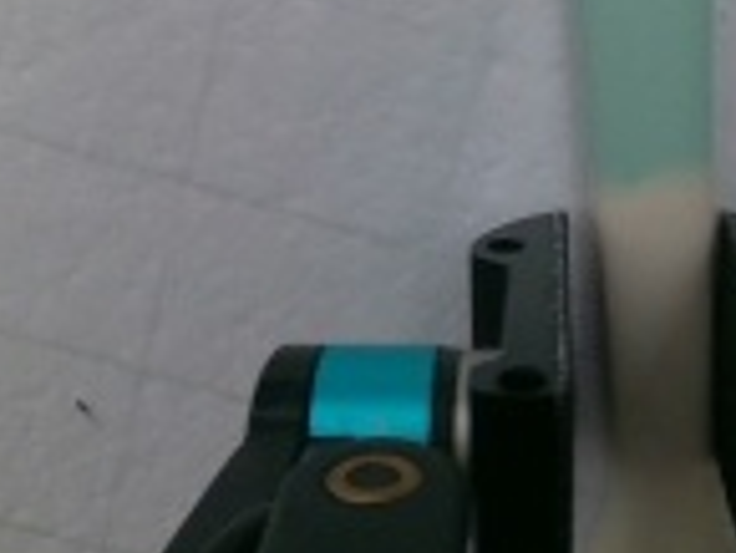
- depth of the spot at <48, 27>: 10.6 cm.
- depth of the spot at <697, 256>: 9.1 cm.
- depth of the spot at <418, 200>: 10.6 cm.
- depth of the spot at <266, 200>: 10.7 cm.
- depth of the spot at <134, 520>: 11.7 cm.
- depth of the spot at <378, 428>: 7.6 cm.
